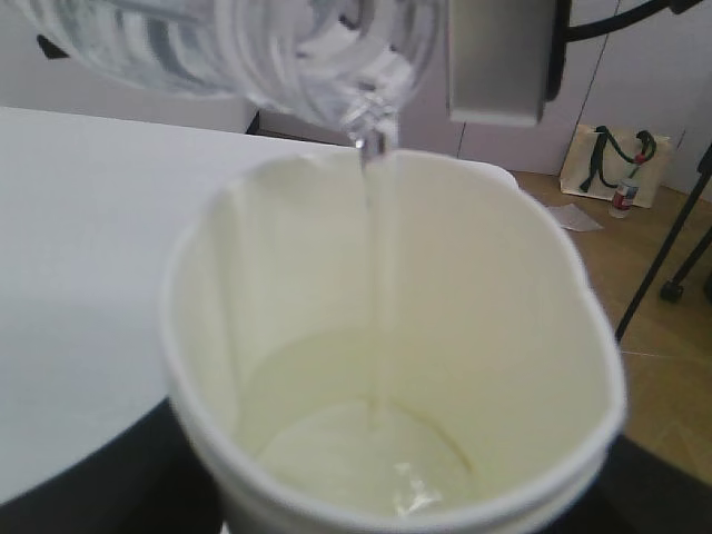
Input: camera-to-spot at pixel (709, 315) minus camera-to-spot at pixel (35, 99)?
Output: Approximately 0.789 meters.
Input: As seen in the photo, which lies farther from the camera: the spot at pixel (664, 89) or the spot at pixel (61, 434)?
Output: The spot at pixel (664, 89).
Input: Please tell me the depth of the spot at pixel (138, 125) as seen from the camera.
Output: Approximately 0.494 meters.
